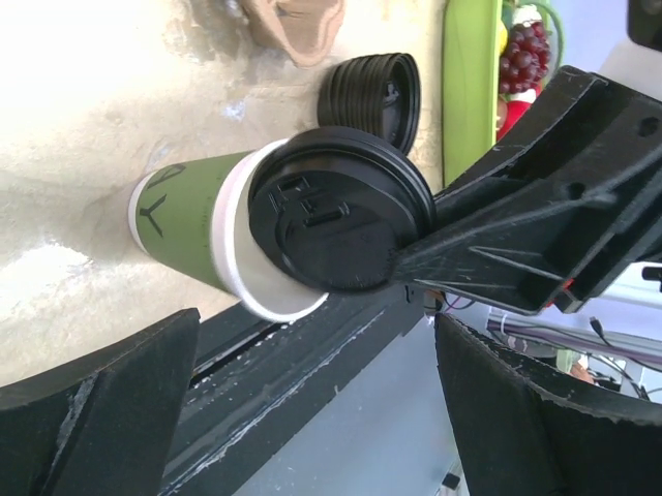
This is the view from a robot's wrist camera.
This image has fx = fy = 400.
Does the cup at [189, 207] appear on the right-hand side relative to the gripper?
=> no
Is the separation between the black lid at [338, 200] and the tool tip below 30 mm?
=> no
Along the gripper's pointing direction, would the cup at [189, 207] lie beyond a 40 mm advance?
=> yes
